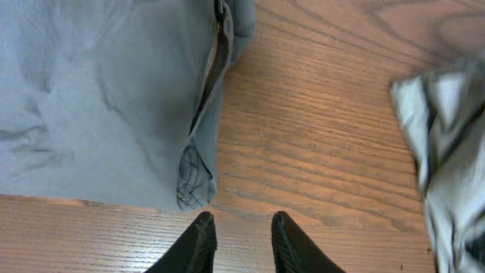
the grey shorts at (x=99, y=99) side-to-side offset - 3.7 in to the left
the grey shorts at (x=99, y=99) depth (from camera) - 6.3 in
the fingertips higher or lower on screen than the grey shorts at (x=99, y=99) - lower
